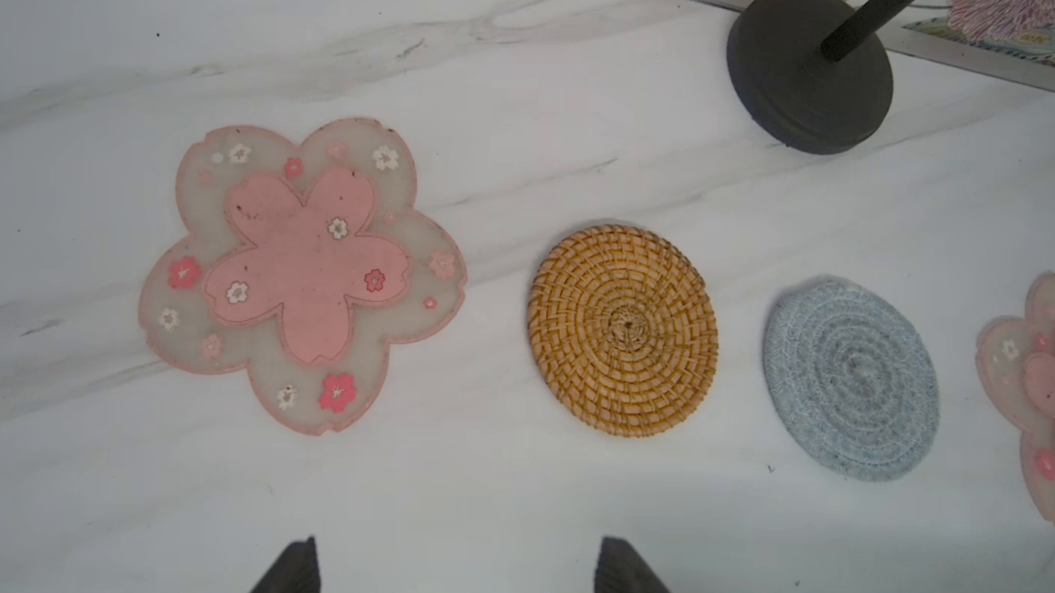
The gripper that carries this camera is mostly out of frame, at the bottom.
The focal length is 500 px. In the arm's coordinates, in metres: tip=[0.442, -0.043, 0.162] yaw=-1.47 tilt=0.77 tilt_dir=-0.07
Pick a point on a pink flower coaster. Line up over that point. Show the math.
Pink flower coaster: at (310, 274)
Where the gripper would land: (403, 500)
Gap right in the image ≈ -0.049 m
Gap up in the image ≈ 0.099 m
Image right, in the arm's axes = (cos(yaw), sin(yaw)) = (cos(-1.47), sin(-1.47)) = (0.101, -0.995)
Image up, in the arm's axes = (-sin(yaw), cos(yaw)) = (0.995, 0.101)
Move = gap right * image right + gap up * image up = -0.049 * (0.101, -0.995) + 0.099 * (0.995, 0.101) = (0.094, 0.059) m
New position = tip + move = (0.442, -0.043) + (0.094, 0.059) = (0.536, 0.016) m
Length of the move = sqrt(0.094^2 + 0.059^2) = 0.111 m
Lined up already (within 0.02 m)? 0.111 >= 0.02, so no
